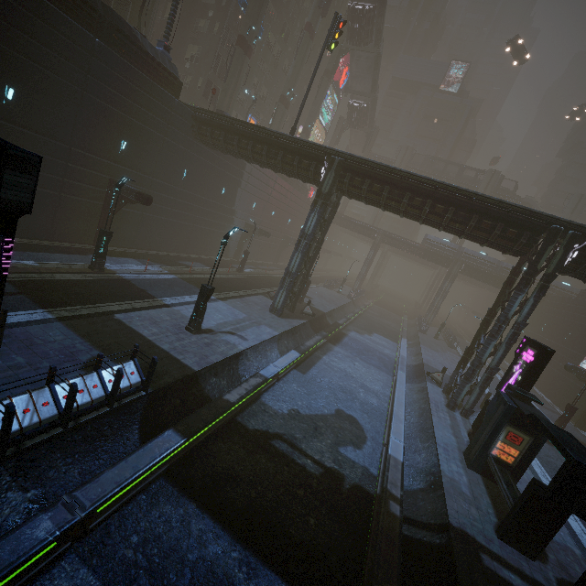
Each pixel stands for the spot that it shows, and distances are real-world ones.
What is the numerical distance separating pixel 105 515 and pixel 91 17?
23280mm

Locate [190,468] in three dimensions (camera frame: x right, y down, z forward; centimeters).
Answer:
(-307, 528, 882)

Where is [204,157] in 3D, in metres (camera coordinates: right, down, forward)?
(-7.99, -12.21, 26.48)

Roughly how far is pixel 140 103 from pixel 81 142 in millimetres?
4802

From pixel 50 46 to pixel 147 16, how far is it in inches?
756

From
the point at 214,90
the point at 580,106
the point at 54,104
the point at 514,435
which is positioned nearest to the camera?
the point at 514,435

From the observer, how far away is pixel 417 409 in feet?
59.4

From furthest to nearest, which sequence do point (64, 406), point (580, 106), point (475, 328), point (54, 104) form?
1. point (475, 328)
2. point (580, 106)
3. point (54, 104)
4. point (64, 406)

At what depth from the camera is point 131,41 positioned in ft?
59.5

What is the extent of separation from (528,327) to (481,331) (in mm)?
35857

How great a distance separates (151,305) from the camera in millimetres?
15625

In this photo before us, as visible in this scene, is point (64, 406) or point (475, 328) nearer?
point (64, 406)

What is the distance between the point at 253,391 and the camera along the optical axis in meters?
12.6

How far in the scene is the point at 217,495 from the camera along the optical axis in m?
8.34

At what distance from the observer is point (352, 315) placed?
35.4 meters

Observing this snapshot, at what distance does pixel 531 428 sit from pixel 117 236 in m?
27.4

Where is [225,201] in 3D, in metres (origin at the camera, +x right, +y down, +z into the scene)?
(-7.34, -9.93, 31.94)

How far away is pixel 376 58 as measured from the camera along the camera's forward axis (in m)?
45.7

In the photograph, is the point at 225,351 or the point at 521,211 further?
the point at 521,211

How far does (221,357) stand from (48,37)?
705 inches

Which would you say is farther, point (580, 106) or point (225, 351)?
point (580, 106)

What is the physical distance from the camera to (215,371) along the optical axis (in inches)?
504

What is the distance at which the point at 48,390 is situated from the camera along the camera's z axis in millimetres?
7262
